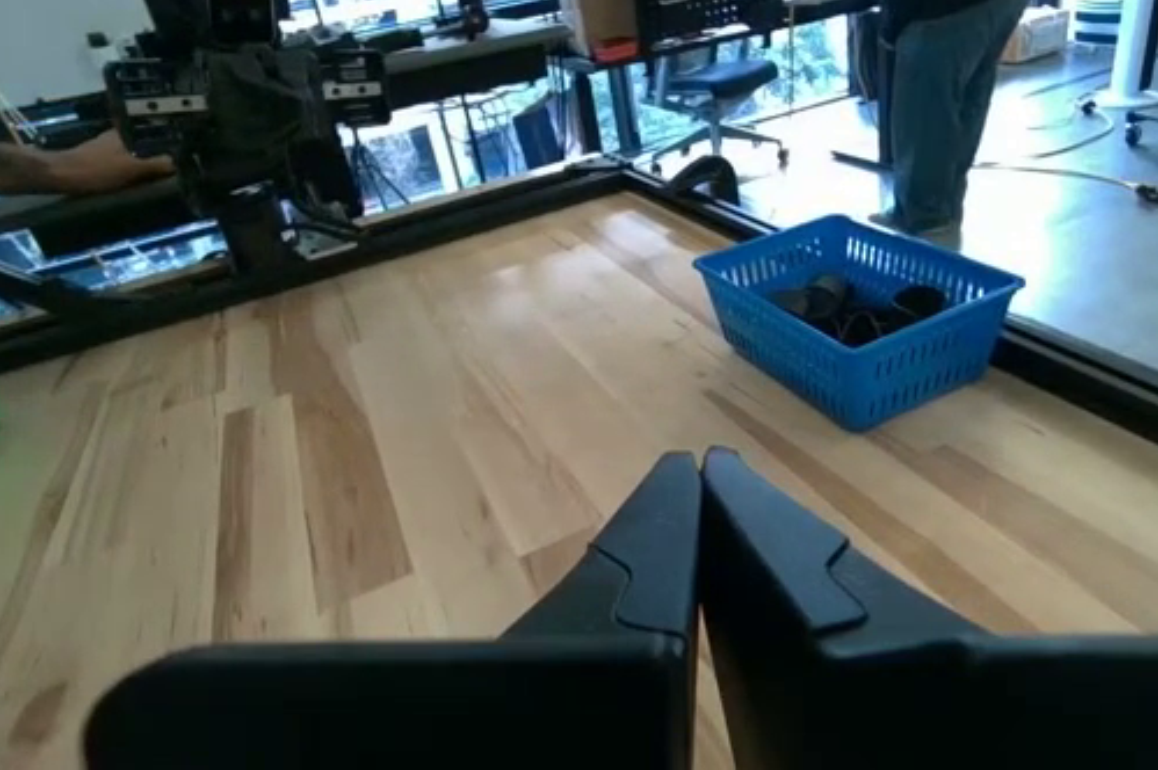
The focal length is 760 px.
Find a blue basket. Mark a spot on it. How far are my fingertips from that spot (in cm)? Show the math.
Where the fingertips would meet: at (705, 483), depth ≈ 10.9 cm
Blue basket: at (866, 383), depth ≈ 35.4 cm
Ahead = object depth − fingertip depth = 35.4 − 10.9 = 24.5 cm
Right of the fingertips ≈ 10.0 cm
Down from the fingertips ≈ -0.5 cm
Total distance = √(ahead² + right² + down²) = √(24.5² + 10.0² + (-0.5)²) = 26.5 cm
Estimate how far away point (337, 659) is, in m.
0.034
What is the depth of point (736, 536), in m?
0.077
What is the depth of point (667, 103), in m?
3.655
